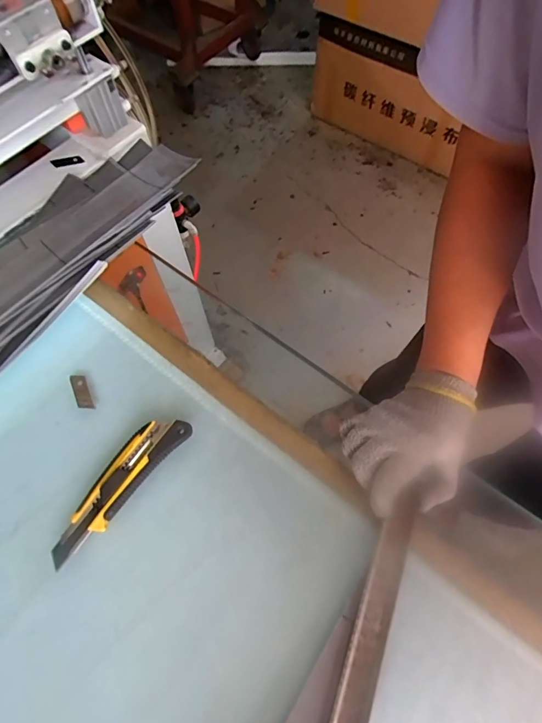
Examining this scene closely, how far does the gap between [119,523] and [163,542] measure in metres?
0.044

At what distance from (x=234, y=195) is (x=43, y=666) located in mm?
1610

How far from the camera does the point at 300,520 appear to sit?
385 millimetres

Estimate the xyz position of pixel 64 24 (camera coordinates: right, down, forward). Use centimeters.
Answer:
(-24.2, -39.5, 47.1)

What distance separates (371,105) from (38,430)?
187.7 centimetres

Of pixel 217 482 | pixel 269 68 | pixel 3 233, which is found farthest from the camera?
pixel 269 68

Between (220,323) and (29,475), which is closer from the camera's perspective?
(29,475)

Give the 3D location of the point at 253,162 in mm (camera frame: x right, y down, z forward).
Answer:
(-75, -867, 1750)

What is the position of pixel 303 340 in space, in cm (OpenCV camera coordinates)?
(10.8, -6.9, 135.9)

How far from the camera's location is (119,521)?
37.5cm

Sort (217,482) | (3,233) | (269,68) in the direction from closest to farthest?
(217,482), (3,233), (269,68)

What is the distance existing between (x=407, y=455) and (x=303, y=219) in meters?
1.416

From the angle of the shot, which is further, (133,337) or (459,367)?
(133,337)

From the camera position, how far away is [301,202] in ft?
5.413

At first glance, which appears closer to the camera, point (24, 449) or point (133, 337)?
point (24, 449)

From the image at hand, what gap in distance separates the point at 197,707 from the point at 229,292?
1.245 m

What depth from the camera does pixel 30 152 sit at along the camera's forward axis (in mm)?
564

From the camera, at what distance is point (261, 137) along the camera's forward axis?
6.053 feet

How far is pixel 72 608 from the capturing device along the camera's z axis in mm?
355

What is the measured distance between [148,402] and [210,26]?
8.558 feet

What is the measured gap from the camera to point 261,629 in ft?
1.134

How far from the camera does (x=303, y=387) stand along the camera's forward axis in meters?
1.278

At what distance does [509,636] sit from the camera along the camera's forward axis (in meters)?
0.335
